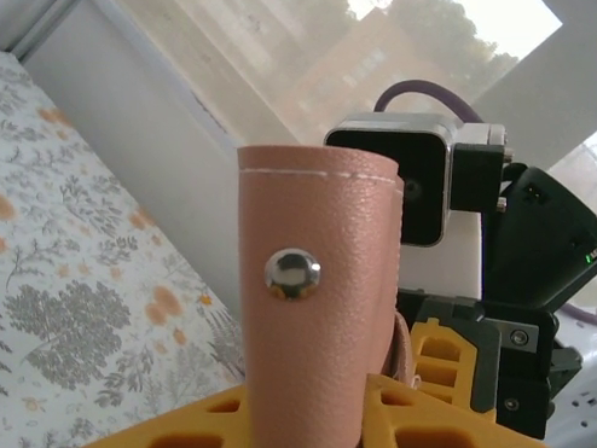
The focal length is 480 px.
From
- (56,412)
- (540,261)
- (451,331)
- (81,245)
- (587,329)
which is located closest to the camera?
(451,331)

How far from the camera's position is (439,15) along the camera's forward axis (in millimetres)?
726

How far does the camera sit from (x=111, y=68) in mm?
792

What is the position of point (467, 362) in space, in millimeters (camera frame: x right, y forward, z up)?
(46, 129, -38)

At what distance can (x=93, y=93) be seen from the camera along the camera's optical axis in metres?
0.800

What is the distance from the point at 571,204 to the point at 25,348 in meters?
0.394

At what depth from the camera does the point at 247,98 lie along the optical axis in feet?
2.567

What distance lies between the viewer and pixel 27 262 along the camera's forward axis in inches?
17.46

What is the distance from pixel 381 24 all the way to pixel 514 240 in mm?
606

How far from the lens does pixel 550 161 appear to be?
730mm

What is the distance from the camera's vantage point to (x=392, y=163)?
0.063 metres

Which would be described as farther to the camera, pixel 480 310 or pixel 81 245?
pixel 81 245

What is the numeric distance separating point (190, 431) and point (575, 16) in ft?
2.714

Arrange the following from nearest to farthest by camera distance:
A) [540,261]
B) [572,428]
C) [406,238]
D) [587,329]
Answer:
[406,238], [540,261], [587,329], [572,428]

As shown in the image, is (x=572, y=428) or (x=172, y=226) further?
(x=172, y=226)

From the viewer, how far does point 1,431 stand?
31.6 cm

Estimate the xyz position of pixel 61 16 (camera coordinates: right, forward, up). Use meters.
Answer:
(-0.377, 0.751, 0.331)

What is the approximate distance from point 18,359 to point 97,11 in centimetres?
62.2

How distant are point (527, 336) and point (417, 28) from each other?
0.672m

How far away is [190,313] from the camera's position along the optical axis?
0.619m

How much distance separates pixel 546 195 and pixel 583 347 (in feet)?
0.495

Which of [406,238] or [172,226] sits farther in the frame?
[172,226]

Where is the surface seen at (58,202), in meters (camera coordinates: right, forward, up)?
(-0.281, 0.554, 0.026)
